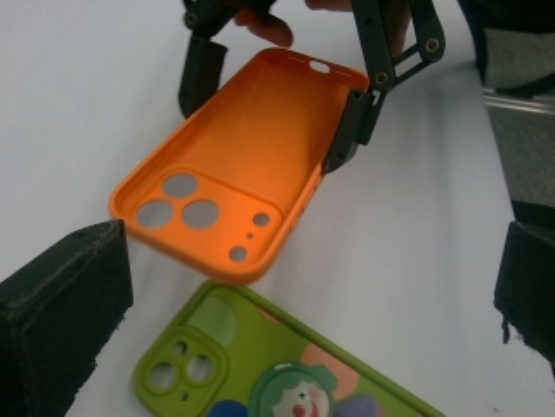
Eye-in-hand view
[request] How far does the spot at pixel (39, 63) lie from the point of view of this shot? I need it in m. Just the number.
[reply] 0.329
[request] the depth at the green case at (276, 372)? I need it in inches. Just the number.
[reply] 7.4
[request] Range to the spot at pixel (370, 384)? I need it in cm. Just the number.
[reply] 18.7
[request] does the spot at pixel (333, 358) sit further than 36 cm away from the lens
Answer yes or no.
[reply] No.
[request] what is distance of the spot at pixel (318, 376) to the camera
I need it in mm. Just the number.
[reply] 188
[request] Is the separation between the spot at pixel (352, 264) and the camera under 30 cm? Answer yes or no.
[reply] Yes.
